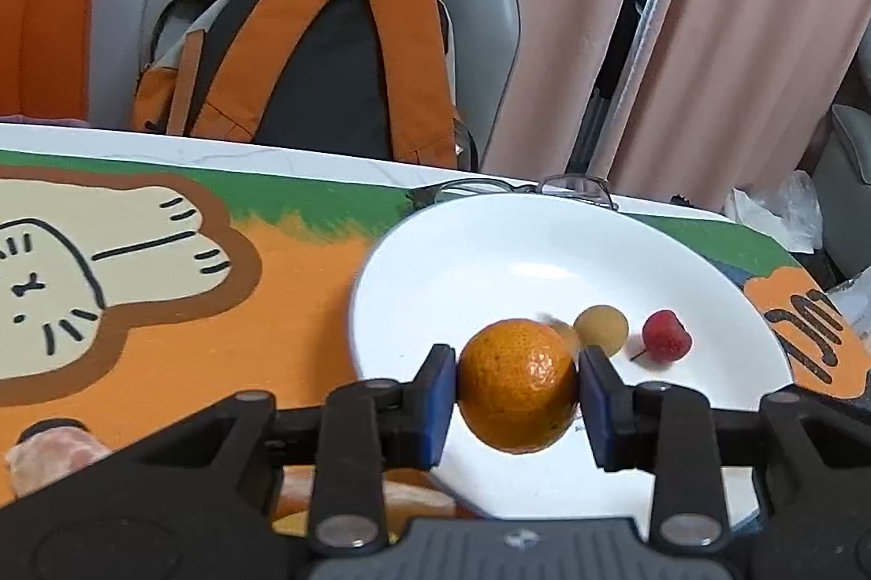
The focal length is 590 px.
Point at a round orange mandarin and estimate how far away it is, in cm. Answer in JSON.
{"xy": [518, 386], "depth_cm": 13.1}
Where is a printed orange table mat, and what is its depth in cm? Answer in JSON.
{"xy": [289, 294], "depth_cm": 27.3}
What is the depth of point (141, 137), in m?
0.337
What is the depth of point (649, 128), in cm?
165.3
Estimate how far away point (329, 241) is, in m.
0.311
